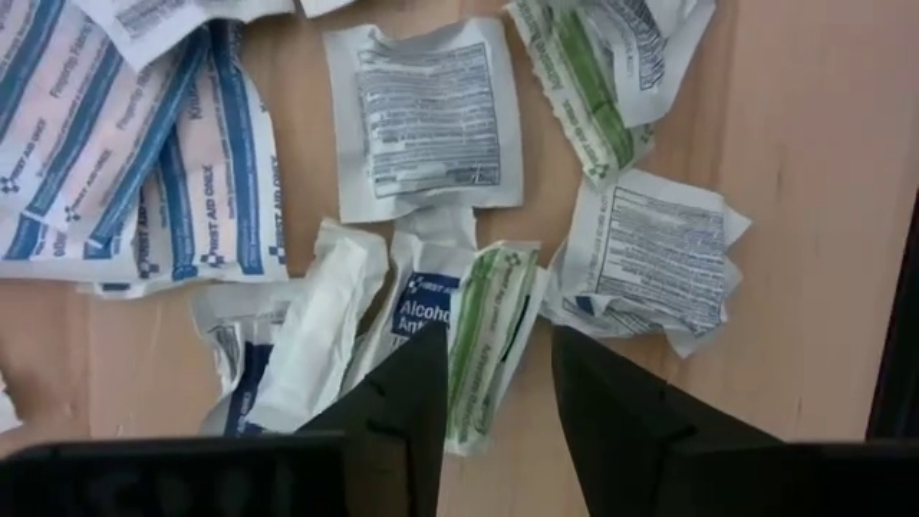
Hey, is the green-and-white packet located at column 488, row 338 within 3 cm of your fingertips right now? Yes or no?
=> yes
